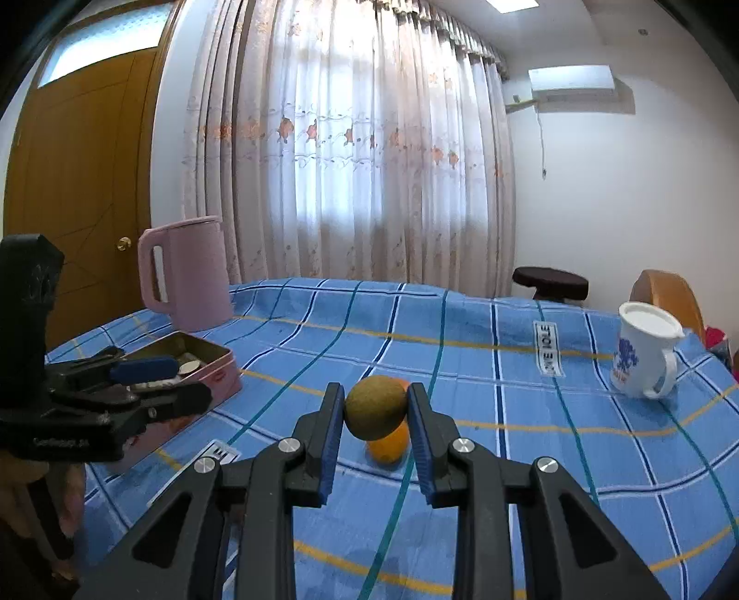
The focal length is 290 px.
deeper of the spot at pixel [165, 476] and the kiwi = the spot at pixel [165, 476]
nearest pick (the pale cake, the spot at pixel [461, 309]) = no pale cake in view
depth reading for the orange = 7.8 in
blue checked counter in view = yes
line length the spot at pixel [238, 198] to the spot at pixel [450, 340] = 40.4 in
